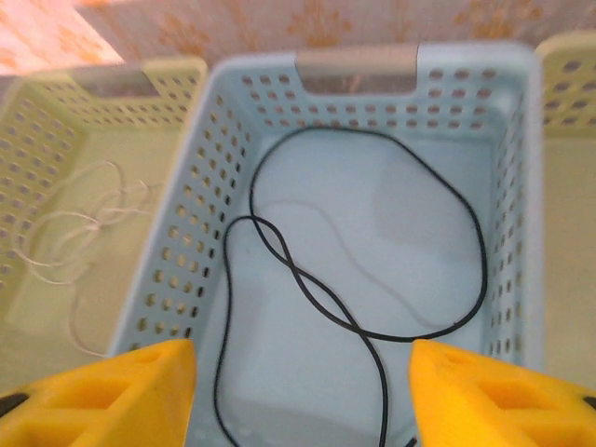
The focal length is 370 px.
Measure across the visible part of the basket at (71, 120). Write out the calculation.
Actual span ≈ 23.8 cm
Edge pixels: (102, 66), (102, 351)
Span in the image = 351 − 66 = 285 px
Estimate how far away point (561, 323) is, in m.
0.218
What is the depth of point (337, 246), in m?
0.273
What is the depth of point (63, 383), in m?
0.069
